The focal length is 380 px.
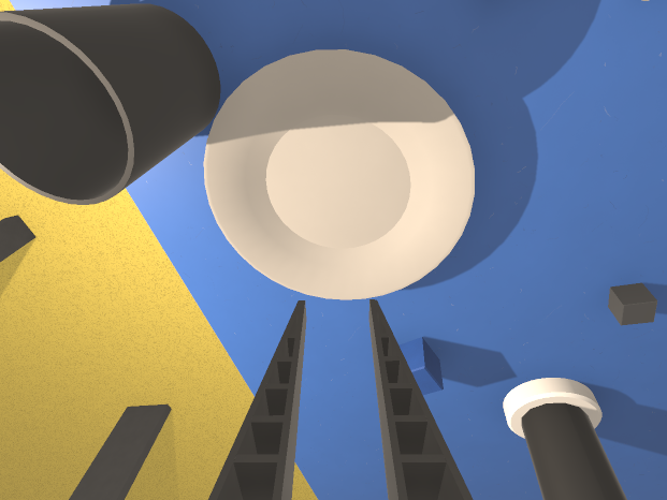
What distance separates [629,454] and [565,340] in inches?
8.53

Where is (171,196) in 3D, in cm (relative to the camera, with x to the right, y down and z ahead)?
(-13.9, -4.5, 32.2)

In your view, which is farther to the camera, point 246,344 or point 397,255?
point 246,344

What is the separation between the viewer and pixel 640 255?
299mm

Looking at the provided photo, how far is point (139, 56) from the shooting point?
0.185 m

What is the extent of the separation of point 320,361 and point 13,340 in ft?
7.900

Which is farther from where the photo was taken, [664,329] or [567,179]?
[664,329]

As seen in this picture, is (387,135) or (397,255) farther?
(397,255)

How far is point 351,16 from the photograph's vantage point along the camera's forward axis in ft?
0.760

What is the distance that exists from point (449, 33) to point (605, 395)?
38.8 cm

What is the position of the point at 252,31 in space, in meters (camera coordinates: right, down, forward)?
(-0.052, -0.141, 0.243)

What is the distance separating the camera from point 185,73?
21.8 centimetres

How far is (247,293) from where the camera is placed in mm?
375

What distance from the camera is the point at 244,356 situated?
17.03 inches

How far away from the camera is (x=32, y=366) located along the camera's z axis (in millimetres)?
2170

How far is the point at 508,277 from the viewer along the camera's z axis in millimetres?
326

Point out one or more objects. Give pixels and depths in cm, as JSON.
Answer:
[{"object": "cube", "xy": [423, 365], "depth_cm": 35.0}, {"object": "mug", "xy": [75, 113], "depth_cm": 24.2}, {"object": "plate", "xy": [339, 174], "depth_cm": 28.7}, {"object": "block", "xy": [632, 304], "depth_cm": 29.9}]

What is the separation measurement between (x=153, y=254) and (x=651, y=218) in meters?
1.625
